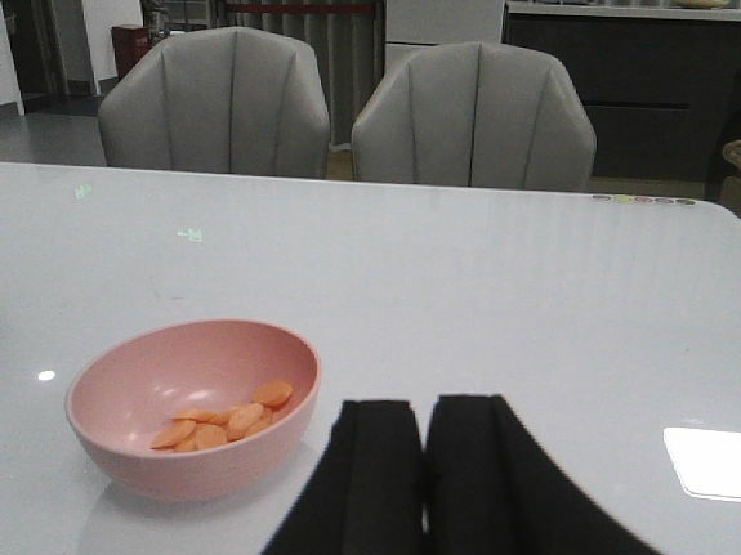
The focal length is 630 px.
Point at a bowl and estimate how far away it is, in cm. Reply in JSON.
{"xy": [210, 363], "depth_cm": 41.0}
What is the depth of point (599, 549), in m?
0.072
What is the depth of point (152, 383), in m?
0.387
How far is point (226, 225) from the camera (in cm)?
74.0
